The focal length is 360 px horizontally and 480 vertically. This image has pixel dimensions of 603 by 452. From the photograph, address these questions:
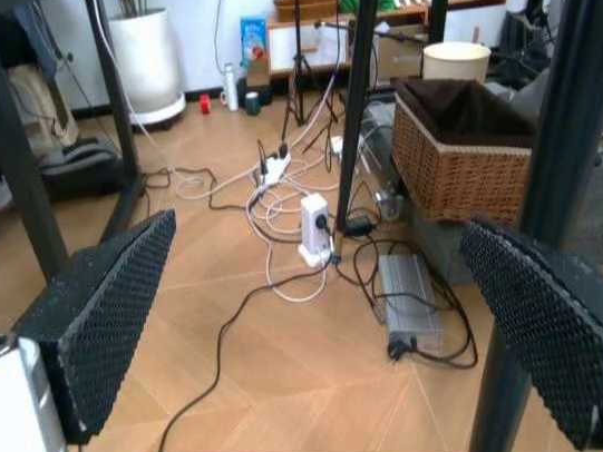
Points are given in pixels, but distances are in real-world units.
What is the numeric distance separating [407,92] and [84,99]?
2208 millimetres

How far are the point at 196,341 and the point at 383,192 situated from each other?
2.494 ft

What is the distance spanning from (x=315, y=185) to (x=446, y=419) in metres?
0.922

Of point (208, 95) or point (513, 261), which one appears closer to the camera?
point (513, 261)

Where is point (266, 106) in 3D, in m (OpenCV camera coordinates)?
(-0.223, -0.588, 2.338)

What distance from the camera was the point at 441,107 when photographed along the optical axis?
1328 millimetres

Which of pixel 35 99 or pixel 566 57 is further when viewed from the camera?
pixel 35 99

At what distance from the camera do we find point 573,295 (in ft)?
0.268

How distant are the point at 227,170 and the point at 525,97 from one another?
1.217 m

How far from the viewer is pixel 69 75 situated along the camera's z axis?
91.65 inches

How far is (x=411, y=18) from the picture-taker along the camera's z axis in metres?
2.211

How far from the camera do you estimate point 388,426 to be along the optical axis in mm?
807

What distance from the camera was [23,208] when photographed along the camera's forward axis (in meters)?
0.827

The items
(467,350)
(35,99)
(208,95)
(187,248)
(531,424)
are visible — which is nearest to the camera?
(531,424)

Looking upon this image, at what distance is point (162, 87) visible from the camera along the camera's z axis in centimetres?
207.5

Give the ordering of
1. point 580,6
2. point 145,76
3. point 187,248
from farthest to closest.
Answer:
point 145,76
point 187,248
point 580,6

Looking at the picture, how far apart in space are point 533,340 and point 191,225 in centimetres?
141.5

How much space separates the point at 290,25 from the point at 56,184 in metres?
1.410

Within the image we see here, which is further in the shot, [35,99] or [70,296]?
[35,99]

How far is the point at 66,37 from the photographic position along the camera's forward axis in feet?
7.371

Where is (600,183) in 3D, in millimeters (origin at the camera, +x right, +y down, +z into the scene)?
(995, -108, 1226)

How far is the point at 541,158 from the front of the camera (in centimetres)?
32.4

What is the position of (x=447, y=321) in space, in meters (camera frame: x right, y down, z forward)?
(0.398, 0.194, 0.997)
